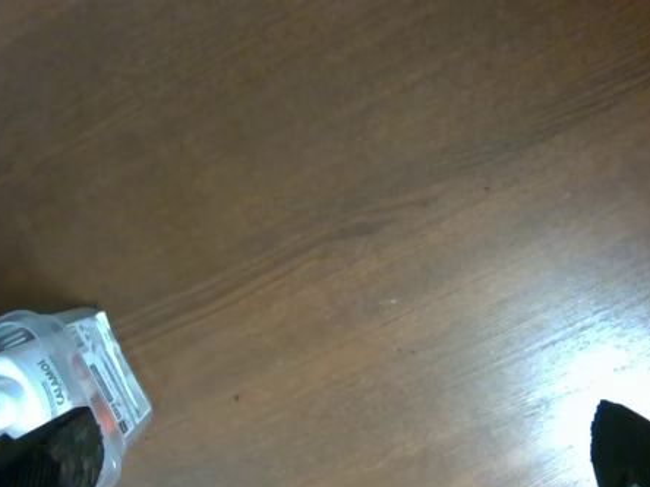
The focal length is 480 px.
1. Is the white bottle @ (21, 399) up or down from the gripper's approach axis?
Down
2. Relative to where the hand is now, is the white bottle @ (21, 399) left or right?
Left
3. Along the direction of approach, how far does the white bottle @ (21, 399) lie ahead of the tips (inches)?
6.5 in
